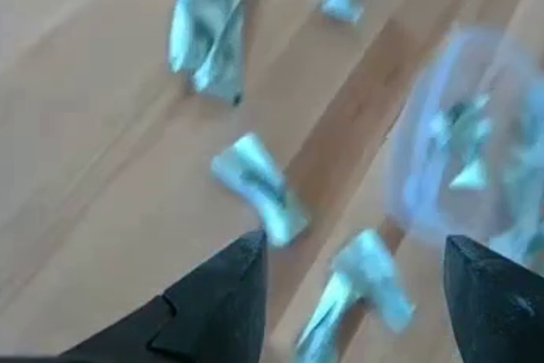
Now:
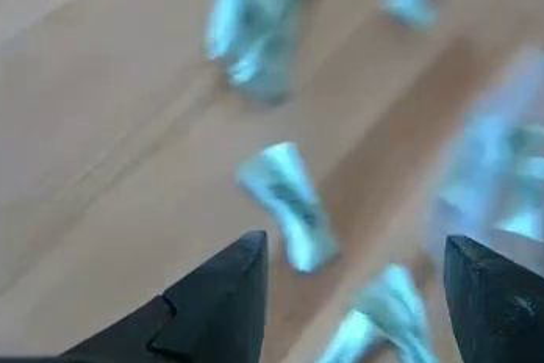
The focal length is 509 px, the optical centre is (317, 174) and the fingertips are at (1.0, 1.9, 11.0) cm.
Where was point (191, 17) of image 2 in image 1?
[150, 40]
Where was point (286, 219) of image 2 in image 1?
[261, 202]
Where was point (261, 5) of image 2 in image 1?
[209, 21]
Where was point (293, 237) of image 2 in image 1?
[268, 216]
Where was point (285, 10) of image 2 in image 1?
[230, 23]
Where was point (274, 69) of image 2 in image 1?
[229, 74]
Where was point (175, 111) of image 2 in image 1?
[149, 120]
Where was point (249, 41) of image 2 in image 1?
[204, 53]
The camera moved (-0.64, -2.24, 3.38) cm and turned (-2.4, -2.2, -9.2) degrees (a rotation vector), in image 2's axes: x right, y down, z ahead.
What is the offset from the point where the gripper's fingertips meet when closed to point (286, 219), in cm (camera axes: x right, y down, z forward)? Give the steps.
In image 1: (261, 202)
Lens distortion: small
Corrected for the turn = (261, 202) rotated by (2.4, 2.2, 9.2) degrees = (279, 173)
Shift in y = 173 - 219 = -46 px
Pixels from centre = 173 - 174 = -1 px
Depth = (focal length × move down - pixels from centre × move ahead) / shift = (509 × (-2.24) - (-1) × 3.38) / (-46) = (-1140.16 - (-3.38)) / (-46) = -1136.78 / (-46) = 24.7 cm
Right of the camera = (x - centre x) × depth / focal length = (286 - 317) × 24.7 / 509 = -1.5 cm
Down from the camera = (y - centre y) × depth / focal length = (219 - 174) × 24.7 / 509 = 2.2 cm
From the fingertips = (right, down, depth) - fingertips = (-1.5, 2.2, 24.7) - (1.0, 1.9, 11.0) = (-2.5, 0.3, 13.7) cm
Between the fingers? no
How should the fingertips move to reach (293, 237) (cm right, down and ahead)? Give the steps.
In image 1: (268, 216)
Lens distortion: small
Corrected for the turn = (268, 216) rotated by (2.4, 2.2, 9.2) degrees = (283, 188)
Shift in y = 188 - 237 = -49 px
Pixels from centre = 188 - 174 = 14 px
Depth = (focal length × move down - pixels from centre × move ahead) / shift = (509 × (-2.24) - 14 × 3.38) / (-49) = (-1140.16 - 47.32) / (-49) = -1187.48 / (-49) = 24.2 cm
Right of the camera = (x - centre x) × depth / focal length = (293 - 317) × 24.2 / 509 = -1.1 cm
Down from the camera = (y - centre y) × depth / focal length = (237 - 174) × 24.2 / 509 = 3.0 cm
From the fingertips = (right, down, depth) - fingertips = (-1.1, 3.0, 24.2) - (1.0, 1.9, 11.0) = (-2.1, 1.1, 13.2) cm
Between the fingers? no
